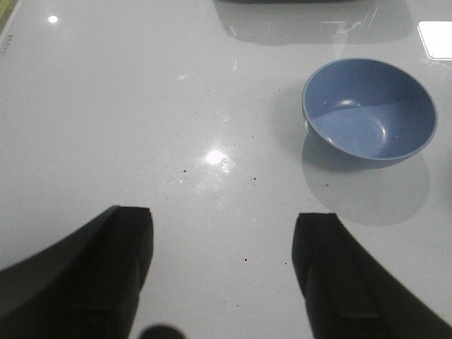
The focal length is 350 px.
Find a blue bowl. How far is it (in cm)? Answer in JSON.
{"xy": [364, 106], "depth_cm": 41.8}
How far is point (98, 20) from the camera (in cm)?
52.1
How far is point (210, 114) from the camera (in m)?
0.425
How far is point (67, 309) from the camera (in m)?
0.074
